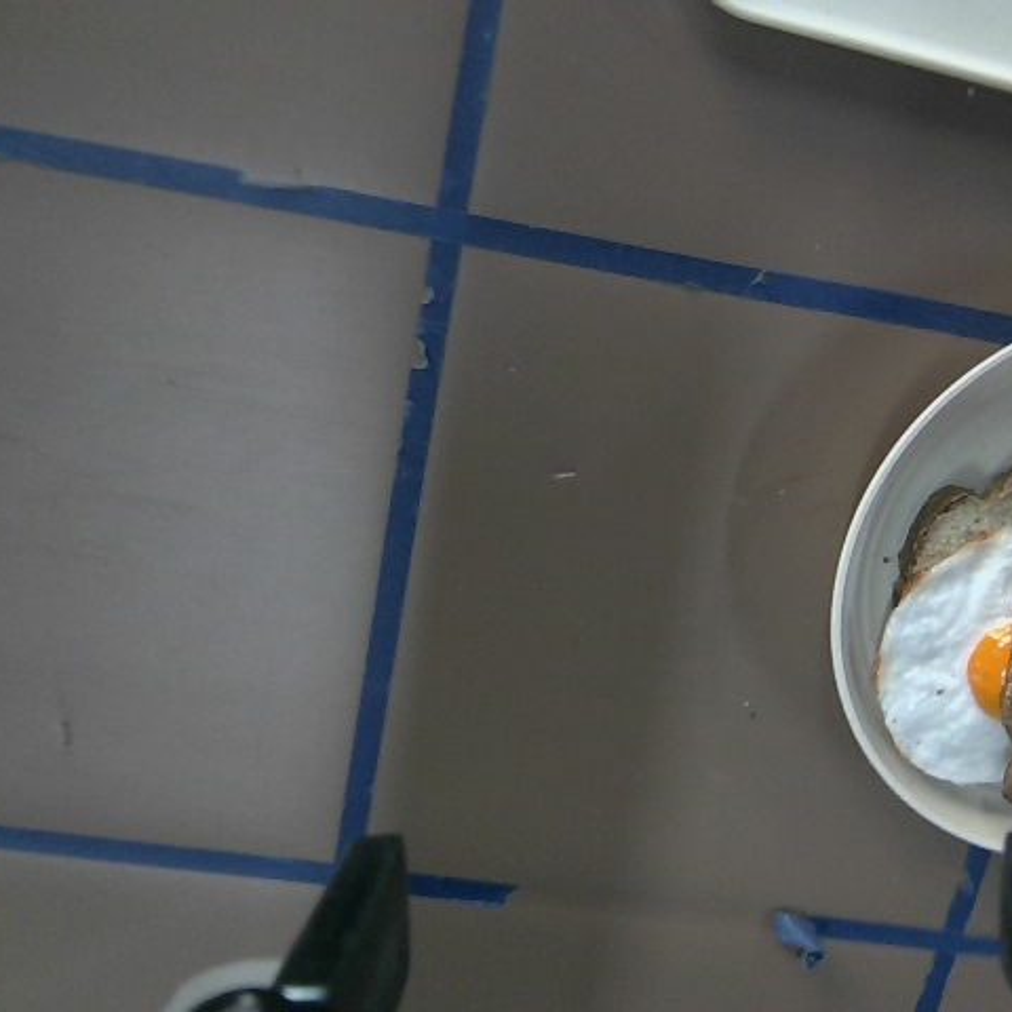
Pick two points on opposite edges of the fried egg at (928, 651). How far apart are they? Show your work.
Actual span ≈ 4.2 cm
Edges: (881, 649), (1009, 656)
Span in the image = sqrt((1009 - 881)^2 + (656 - 649)^2) = 128 px
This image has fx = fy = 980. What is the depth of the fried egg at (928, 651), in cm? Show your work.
Distance from the camera = focal length * actual span / span in the image = 980 * 4.2 / 128 = 32.2 cm
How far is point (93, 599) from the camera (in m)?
0.330
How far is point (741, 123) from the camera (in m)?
0.307
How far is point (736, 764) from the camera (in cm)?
36.7
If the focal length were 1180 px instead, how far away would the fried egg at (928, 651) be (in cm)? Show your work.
Distance from the camera = focal length * actual span / span in the image = 1180 * 4.2 / 128 = 38.7 cm
